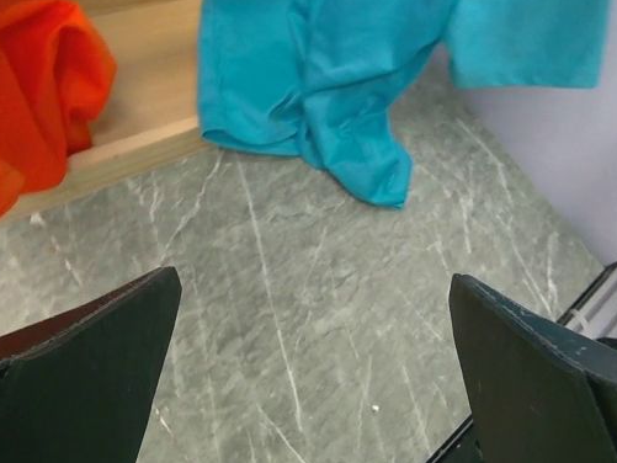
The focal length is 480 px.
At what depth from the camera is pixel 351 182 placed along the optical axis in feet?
1.888

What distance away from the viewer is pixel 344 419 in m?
0.481

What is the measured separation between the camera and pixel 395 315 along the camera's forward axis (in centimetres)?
54.7

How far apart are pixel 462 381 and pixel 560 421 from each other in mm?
500

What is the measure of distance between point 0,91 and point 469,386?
0.345 m

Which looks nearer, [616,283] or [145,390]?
[145,390]

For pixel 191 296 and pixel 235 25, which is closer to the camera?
pixel 191 296

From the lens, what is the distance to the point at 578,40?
36.9cm

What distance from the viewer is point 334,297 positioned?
53.4 cm

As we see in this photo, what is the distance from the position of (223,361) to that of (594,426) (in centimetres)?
43.4

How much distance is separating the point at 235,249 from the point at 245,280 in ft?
0.118

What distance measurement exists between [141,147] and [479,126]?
1.656 ft

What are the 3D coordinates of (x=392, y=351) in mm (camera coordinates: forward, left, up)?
(527, -92, -132)

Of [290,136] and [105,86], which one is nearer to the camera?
[105,86]

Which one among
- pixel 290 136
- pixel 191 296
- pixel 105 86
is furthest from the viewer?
pixel 290 136

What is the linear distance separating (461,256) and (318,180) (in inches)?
8.19

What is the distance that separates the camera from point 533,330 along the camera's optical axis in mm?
94

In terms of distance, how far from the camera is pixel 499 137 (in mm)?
738

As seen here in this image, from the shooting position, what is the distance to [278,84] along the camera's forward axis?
0.559 metres

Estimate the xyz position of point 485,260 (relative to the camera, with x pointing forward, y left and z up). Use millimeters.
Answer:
(622, -233, -38)

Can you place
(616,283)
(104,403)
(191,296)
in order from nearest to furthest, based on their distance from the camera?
(104,403) → (191,296) → (616,283)

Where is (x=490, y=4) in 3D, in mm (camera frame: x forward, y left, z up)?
(386, -151, 188)

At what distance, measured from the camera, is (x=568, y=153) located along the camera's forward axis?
67.8 cm
